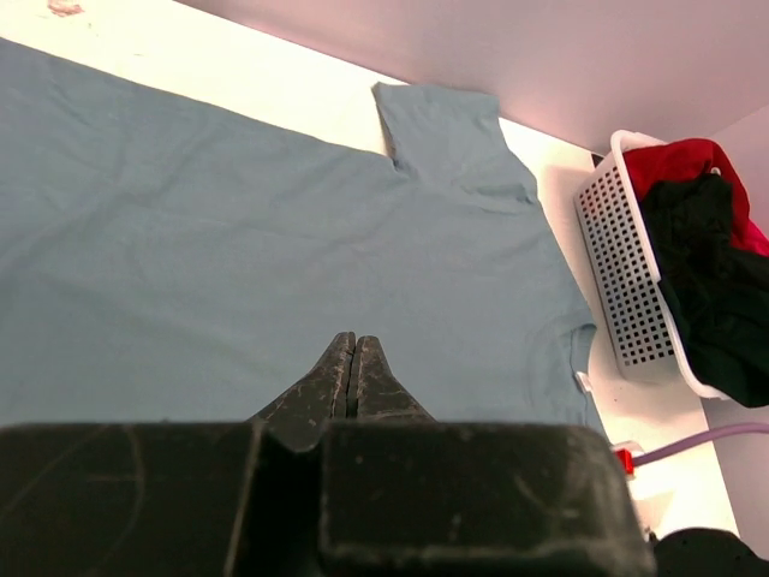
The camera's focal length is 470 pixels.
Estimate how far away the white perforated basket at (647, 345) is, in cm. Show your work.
True size: about 30.5 cm
Edges: (611, 140), (671, 380)
Size in the image = sqrt((671 - 611)^2 + (380 - 140)^2) = 247 px
Depth = focal length * true size / size in the image = 470 * 30.5 / 247 = 58.0 cm
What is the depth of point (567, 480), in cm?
3.2
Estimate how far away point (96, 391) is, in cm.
33.6
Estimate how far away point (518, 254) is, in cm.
59.4
